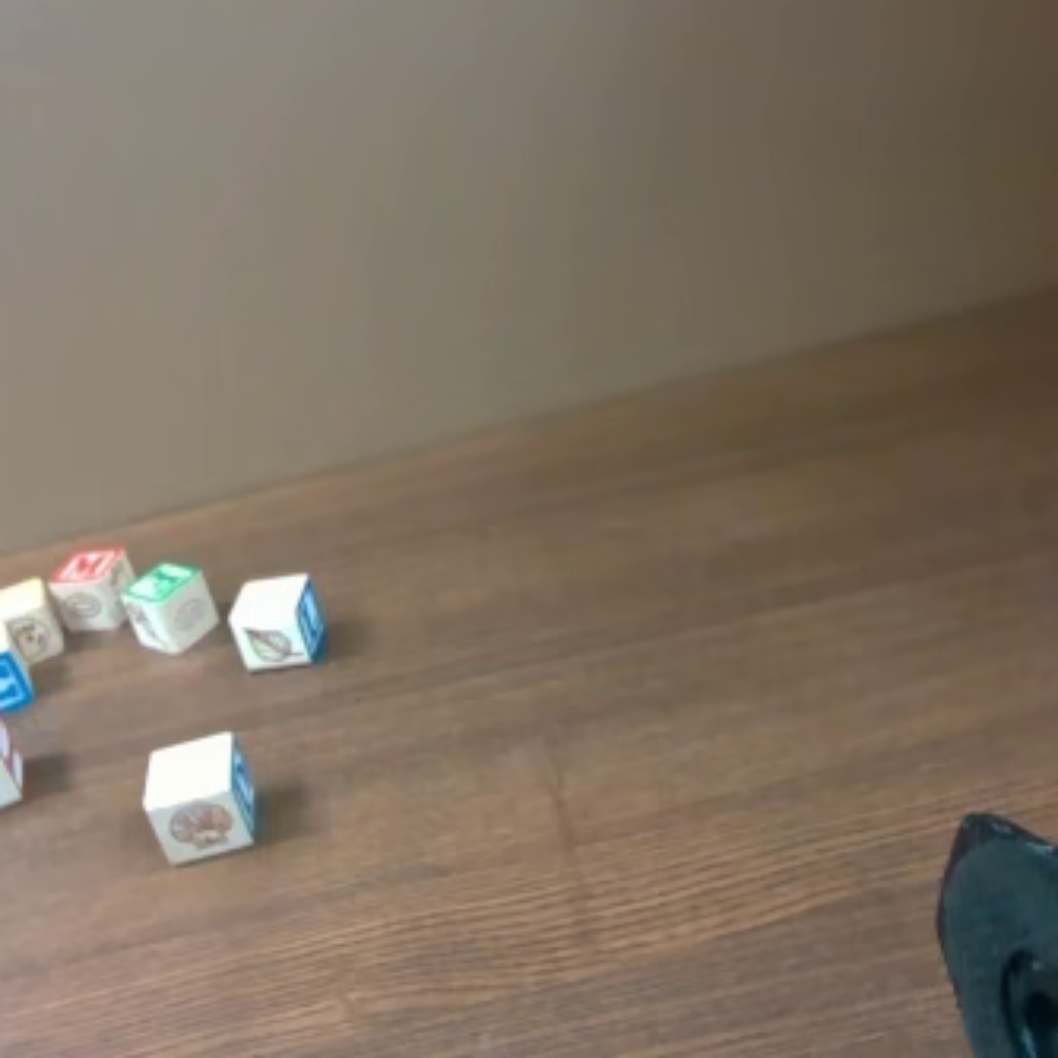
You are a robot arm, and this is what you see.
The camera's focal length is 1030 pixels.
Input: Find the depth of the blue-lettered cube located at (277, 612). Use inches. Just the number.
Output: 17.5
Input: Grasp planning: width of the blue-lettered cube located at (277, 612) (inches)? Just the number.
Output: 1.5
